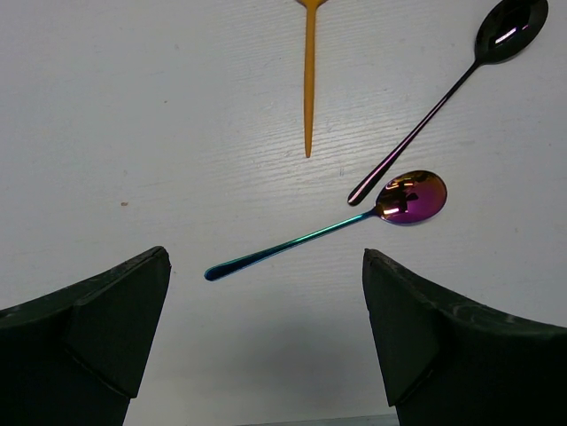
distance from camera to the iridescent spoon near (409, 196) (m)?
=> Its depth is about 0.267m.
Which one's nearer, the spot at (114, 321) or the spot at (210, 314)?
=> The spot at (114, 321).
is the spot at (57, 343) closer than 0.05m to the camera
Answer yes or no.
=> no
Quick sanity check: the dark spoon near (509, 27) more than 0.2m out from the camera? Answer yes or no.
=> yes
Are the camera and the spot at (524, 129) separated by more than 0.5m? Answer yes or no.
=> no
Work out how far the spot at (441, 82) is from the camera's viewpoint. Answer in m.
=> Depth: 0.285m.
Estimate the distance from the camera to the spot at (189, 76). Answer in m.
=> Close to 0.318m.
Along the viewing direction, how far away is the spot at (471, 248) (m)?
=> It's 0.277m away.
